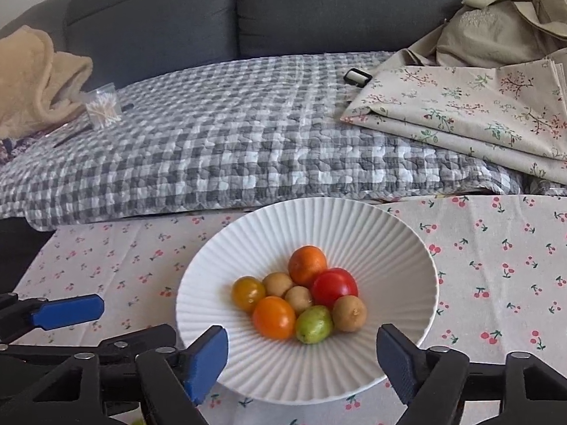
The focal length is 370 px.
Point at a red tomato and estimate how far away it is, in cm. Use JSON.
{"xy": [335, 288], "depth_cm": 29.7}
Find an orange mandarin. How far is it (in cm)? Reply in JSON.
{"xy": [308, 265], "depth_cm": 31.7}
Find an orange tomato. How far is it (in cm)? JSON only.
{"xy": [274, 317], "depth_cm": 28.6}
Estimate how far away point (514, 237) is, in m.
0.34
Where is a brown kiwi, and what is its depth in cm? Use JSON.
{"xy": [348, 313], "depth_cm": 27.4}
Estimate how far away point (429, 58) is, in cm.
64.4
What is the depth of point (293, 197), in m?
0.43
